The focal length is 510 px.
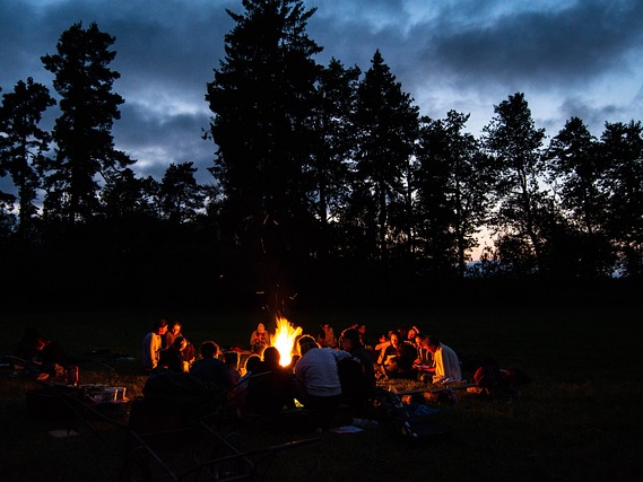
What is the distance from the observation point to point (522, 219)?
132 feet

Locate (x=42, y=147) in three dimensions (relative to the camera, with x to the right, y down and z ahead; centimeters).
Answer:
(-2315, -778, 4137)

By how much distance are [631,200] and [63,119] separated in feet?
148

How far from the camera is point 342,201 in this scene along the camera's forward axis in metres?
38.1

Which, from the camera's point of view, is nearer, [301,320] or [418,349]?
[418,349]

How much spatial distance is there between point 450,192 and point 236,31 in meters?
20.5

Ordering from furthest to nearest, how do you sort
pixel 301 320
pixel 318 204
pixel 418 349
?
pixel 318 204, pixel 301 320, pixel 418 349

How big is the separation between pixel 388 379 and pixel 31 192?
3837 cm

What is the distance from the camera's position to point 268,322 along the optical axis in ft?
95.2

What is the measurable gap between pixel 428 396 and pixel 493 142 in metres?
34.8

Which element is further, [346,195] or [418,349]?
[346,195]

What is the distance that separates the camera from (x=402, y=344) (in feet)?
42.3

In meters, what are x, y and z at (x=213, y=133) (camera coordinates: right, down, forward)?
(-6.89, -6.82, 31.94)

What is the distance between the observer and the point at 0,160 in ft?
130

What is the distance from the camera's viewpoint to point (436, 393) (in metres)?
10.2

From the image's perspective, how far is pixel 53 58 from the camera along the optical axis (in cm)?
3883

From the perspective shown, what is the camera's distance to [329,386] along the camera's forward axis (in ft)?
26.7

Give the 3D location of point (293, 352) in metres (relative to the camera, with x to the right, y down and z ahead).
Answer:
(-0.75, 2.97, 13.40)

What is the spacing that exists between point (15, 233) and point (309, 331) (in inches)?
1145

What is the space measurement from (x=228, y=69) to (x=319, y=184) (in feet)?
33.6

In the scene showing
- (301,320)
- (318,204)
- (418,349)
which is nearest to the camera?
(418,349)

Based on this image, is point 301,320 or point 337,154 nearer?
point 301,320

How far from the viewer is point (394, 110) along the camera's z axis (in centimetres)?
4068
